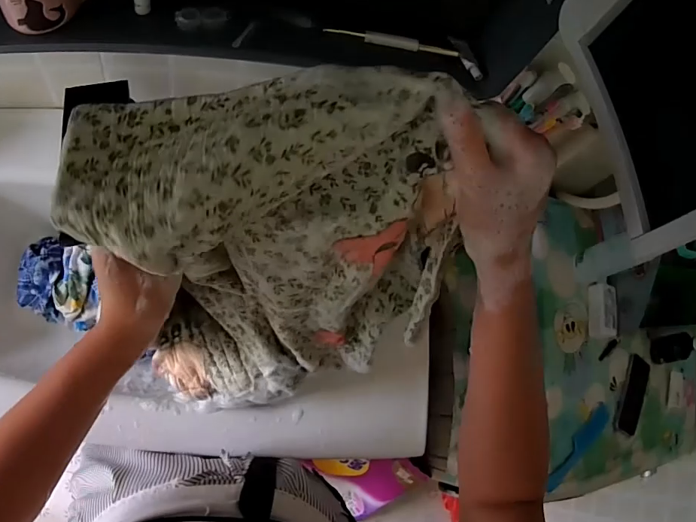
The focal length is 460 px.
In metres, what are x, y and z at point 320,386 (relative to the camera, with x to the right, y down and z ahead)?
(-0.033, 0.164, 0.594)

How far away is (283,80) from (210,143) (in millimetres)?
57

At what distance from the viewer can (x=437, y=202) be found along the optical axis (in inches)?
11.72

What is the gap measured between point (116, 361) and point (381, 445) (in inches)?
16.63

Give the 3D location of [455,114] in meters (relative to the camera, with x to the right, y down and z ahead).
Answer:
(0.060, -0.077, 0.235)

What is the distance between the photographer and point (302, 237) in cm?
32.2

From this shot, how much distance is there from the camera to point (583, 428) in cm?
74.6

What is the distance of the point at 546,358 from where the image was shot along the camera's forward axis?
2.480 ft

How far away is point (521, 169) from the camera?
9.71 inches

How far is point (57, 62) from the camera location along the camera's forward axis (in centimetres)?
47.0

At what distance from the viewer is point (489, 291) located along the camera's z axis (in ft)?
0.984

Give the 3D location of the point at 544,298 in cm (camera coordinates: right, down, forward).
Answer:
(36.0, 6.7, 78.0)

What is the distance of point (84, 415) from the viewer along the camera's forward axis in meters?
0.278

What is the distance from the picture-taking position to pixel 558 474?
71.0 centimetres
